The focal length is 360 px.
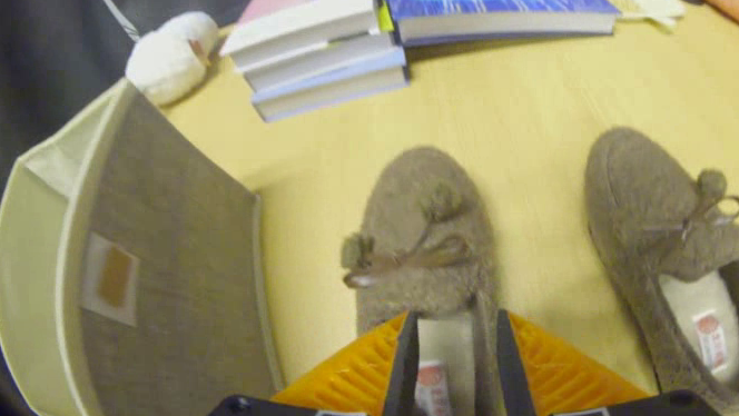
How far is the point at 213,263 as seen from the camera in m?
0.243

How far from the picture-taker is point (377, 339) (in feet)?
0.429

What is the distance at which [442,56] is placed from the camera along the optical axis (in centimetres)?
38.1

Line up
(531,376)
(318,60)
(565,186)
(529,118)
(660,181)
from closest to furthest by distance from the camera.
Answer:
(531,376), (660,181), (565,186), (529,118), (318,60)

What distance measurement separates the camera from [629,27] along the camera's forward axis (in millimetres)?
325

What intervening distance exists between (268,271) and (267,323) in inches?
1.95

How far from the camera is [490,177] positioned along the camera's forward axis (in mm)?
275

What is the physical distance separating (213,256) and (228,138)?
223mm

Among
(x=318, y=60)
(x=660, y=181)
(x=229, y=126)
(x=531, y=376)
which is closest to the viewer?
(x=531, y=376)

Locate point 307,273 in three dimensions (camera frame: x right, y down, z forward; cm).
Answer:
(-5.1, 5.9, 28.4)

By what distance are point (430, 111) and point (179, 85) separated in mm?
367

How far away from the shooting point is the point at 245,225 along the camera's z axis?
30.9 cm

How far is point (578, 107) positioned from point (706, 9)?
0.417 m

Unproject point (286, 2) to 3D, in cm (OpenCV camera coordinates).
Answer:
(-11.6, -26.7, 36.1)

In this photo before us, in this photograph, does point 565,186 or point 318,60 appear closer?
point 565,186

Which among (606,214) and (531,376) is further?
(606,214)

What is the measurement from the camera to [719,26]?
0.279 meters

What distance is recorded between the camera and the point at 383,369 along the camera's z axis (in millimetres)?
109

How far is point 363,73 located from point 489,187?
0.183m

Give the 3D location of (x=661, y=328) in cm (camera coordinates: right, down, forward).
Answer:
(14.2, 7.7, 13.2)

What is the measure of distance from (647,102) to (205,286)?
412 mm

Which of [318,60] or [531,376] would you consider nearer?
[531,376]

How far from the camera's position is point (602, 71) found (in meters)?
0.297
